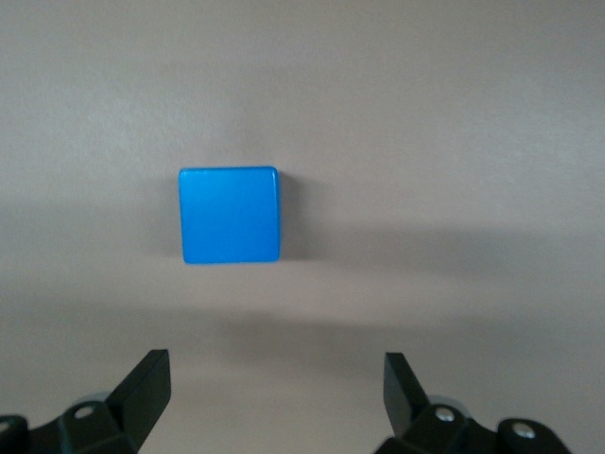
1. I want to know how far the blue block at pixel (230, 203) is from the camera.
18 cm
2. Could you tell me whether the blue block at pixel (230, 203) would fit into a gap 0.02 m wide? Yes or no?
no
